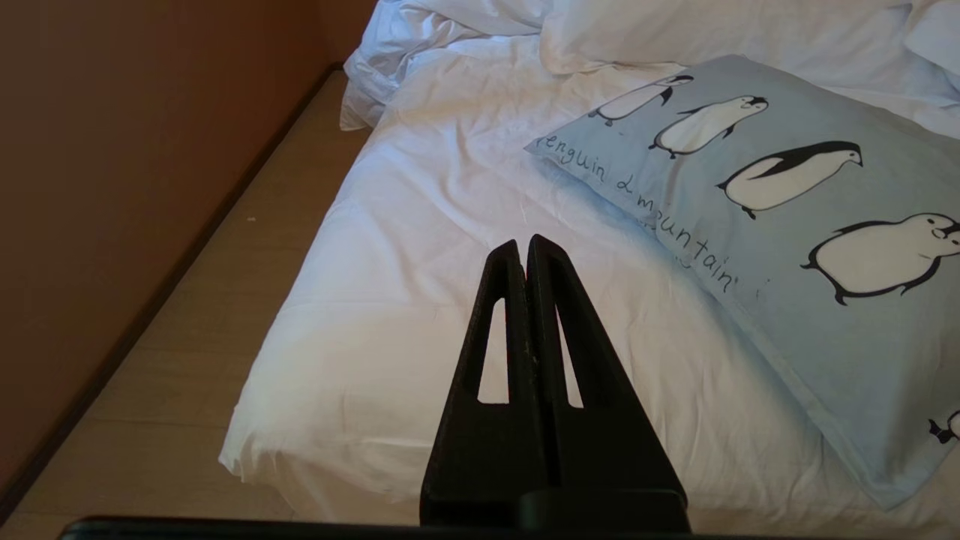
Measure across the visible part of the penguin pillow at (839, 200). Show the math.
Real size ≈ 26.3 cm
Endpoints: (728, 311), (916, 125)
Size in the image = √((916 − 728)² + (311 − 125)²) = 264 px
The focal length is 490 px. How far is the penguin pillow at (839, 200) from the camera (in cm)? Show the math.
Distance from the camera = focal length × real size / size in the image = 490 × 26.3 / 264 = 48.8 cm
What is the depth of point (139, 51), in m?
1.275
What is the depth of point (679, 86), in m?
0.614
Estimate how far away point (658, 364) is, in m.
0.475
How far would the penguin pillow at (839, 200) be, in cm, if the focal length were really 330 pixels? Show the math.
Distance from the camera = focal length × real size / size in the image = 330 × 26.3 / 264 = 32.9 cm
